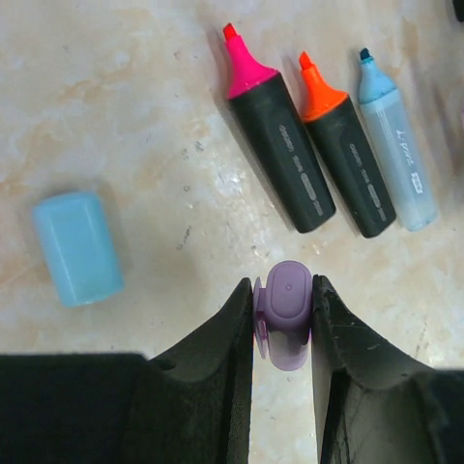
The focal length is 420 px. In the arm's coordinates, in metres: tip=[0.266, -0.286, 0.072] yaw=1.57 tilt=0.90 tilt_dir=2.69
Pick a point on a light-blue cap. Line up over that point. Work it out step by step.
Light-blue cap: at (70, 217)
Going straight down, the gripper lands at: (228, 263)
Offset right in the image: about -0.067 m
Offset up in the image: about 0.025 m
Image right, in the arm's axes = (cos(yaw), sin(yaw)) = (cos(1.57), sin(1.57)) = (0.001, 1.000)
Image up, in the arm's axes = (-sin(yaw), cos(yaw)) = (-1.000, 0.001)
Move = offset right * image right + offset up * image up = -0.067 * (0.001, 1.000) + 0.025 * (-1.000, 0.001) = (-0.025, -0.067) m
Goal = tip + move = (0.266, -0.286) + (-0.025, -0.067) = (0.241, -0.353) m
Distance to move = sqrt((-0.025)^2 + (-0.067)^2) = 0.072 m
Already lined up (within 0.02 m)? 0.072 >= 0.02, so no
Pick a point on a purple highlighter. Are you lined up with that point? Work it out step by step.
Purple highlighter: at (283, 299)
Going straight down, the gripper lands at: (228, 263)
Offset right in the image: about -0.013 m (measured parallel to the ground, though from here the point appears right of the landing spot)
Offset up in the image: about 0.002 m
Image right, in the arm's axes = (cos(yaw), sin(yaw)) = (cos(1.57), sin(1.57)) = (0.001, 1.000)
Image up, in the arm's axes = (-sin(yaw), cos(yaw)) = (-1.000, 0.001)
Move = offset right * image right + offset up * image up = -0.013 * (0.001, 1.000) + 0.002 * (-1.000, 0.001) = (-0.002, -0.013) m
Goal = tip + move = (0.266, -0.286) + (-0.002, -0.013) = (0.264, -0.299) m
Distance to move = sqrt((-0.002)^2 + (-0.013)^2) = 0.013 m
Lined up (within 0.02 m)? 0.013 < 0.02, so yes
